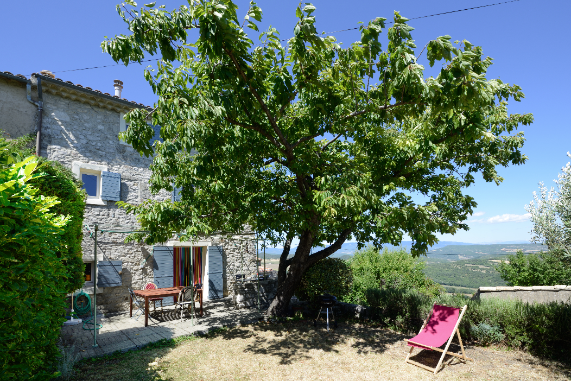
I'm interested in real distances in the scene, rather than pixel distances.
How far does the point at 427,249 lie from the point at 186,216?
4.68 meters

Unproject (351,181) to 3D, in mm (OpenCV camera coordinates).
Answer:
(1243, -179, 5461)

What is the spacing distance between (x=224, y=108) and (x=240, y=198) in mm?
2449

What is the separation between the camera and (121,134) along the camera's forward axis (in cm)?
478

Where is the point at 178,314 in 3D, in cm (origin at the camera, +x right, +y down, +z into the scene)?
(-320, 372, 868)

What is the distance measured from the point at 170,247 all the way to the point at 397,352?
768 centimetres

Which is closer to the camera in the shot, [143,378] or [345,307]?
[143,378]

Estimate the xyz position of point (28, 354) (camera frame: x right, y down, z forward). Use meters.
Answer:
(-2.02, 1.29, 2.28)

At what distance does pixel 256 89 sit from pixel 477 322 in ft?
21.6

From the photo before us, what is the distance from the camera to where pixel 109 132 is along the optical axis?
920 cm

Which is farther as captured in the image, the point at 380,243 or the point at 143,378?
the point at 380,243

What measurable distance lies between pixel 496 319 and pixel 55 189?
8353 millimetres

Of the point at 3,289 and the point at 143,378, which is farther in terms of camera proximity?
the point at 143,378

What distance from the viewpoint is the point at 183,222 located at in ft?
19.3

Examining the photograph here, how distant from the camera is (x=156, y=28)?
12.2ft

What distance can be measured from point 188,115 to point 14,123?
23.1ft

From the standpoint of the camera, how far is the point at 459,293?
7.74m

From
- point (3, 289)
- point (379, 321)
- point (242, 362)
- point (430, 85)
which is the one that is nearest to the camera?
point (3, 289)

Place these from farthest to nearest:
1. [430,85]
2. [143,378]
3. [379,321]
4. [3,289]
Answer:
[379,321] → [143,378] → [430,85] → [3,289]

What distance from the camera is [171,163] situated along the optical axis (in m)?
5.25

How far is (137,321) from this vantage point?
793cm

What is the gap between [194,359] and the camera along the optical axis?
5.32m

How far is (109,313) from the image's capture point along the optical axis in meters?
8.66
